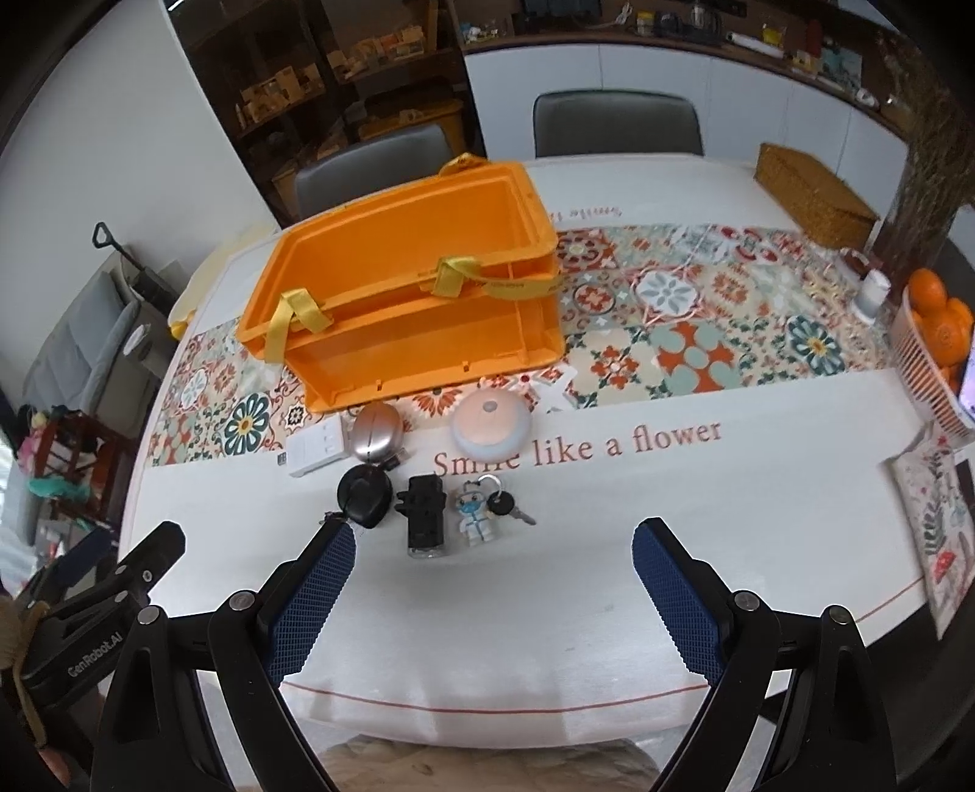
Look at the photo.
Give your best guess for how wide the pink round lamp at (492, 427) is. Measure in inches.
Roughly 2.8 inches.
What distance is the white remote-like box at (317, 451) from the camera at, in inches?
Roughly 14.3 inches.
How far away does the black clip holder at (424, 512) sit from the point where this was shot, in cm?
Roughly 30.8 centimetres.
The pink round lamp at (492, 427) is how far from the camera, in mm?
Roughly 321 millimetres.
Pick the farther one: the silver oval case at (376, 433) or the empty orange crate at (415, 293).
The silver oval case.
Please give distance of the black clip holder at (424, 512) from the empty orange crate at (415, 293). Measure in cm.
Roughly 18.0 centimetres.
